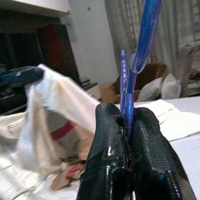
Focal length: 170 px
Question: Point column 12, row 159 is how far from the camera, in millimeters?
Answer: That's 441 mm.

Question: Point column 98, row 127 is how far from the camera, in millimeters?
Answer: That's 74 mm.

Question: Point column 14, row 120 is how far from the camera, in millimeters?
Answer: That's 507 mm.

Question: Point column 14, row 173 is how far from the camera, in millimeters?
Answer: That's 415 mm.

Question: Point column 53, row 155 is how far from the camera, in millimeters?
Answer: That's 352 mm.

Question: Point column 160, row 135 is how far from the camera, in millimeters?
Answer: That's 69 mm.

